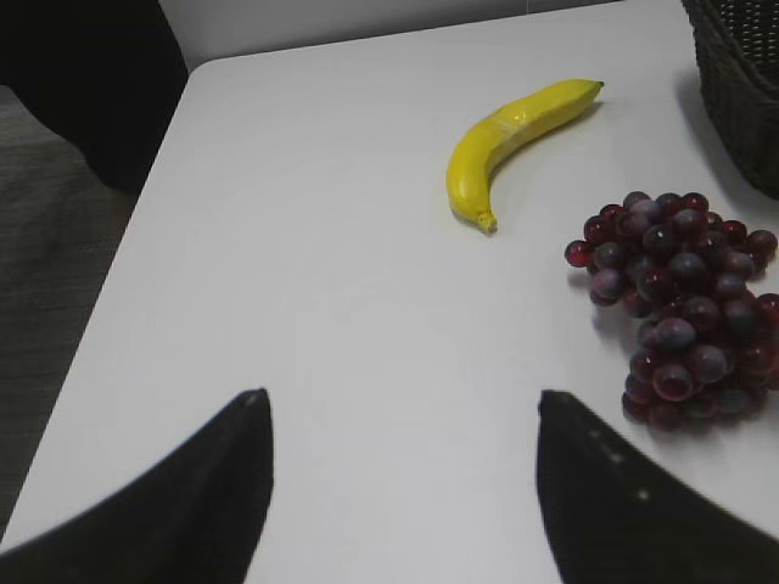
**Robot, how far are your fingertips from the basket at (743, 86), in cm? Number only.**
35.8

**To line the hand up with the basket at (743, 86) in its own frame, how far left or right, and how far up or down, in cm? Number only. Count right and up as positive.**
21.0, 5.1

